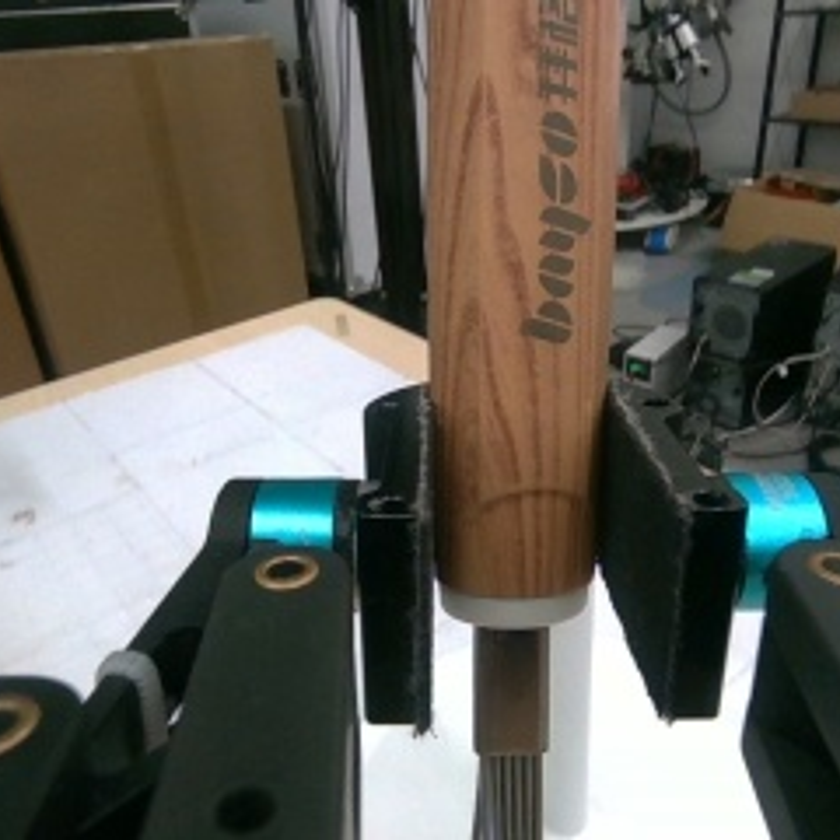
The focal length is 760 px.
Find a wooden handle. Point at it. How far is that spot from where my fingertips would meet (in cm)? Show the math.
Where the fingertips would meet: at (497, 463), depth: about 11.2 cm
Wooden handle: at (523, 120), depth: about 8.6 cm
Ahead = object depth - fingertip depth = 8.6 - 11.2 = -2.6 cm
Right of the fingertips: about 0.1 cm
Down from the fingertips: about -4.0 cm
Total distance = sqrt(ahead^2 + right^2 + down^2) = sqrt((-2.6)^2 + 0.1^2 + (-4.0)^2) = 4.8 cm
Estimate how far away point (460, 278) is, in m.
0.090
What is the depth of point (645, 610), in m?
0.082
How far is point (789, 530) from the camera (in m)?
0.077
